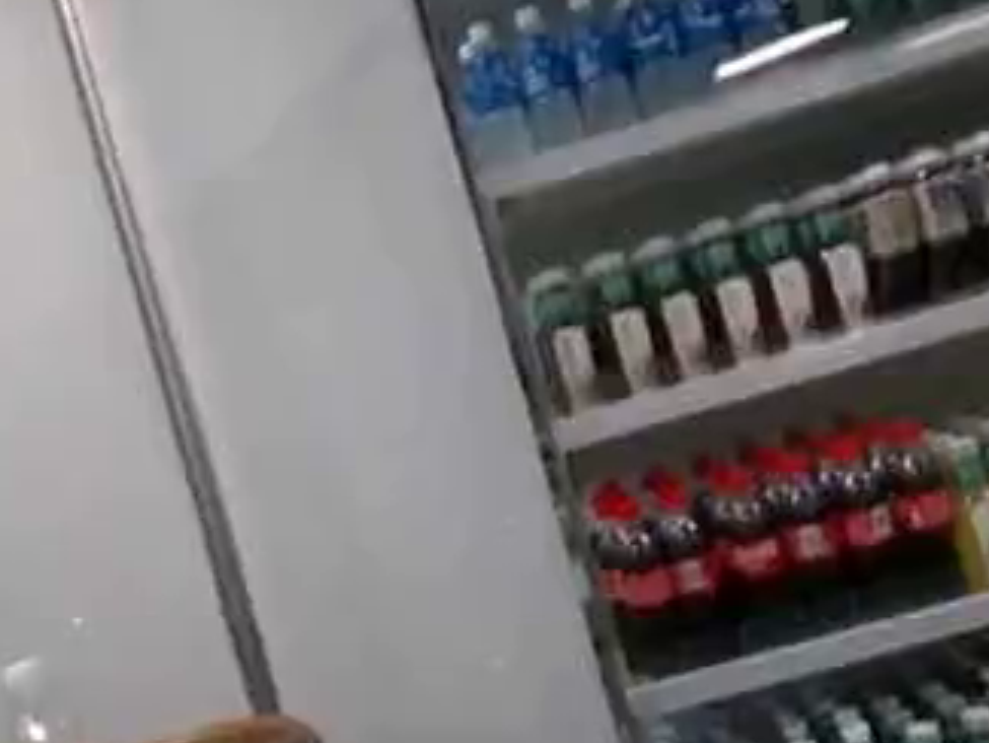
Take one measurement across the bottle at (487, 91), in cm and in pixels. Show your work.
Real size ≈ 17.8 cm
Edges: (471, 27), (505, 163)
Size in pixels = √((505 - 471)² + (163 - 27)²) = 140 px
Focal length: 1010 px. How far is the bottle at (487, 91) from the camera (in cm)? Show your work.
Distance from the camera = focal length × real size / size in pixels = 1010 × 17.8 / 140 = 128.4 cm
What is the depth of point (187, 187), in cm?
189.5
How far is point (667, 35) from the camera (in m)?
1.291
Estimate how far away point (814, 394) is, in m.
1.590
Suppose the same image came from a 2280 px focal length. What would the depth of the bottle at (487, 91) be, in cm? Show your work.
Distance from the camera = focal length × real size / size in pixels = 2280 × 17.8 / 140 = 289.9 cm
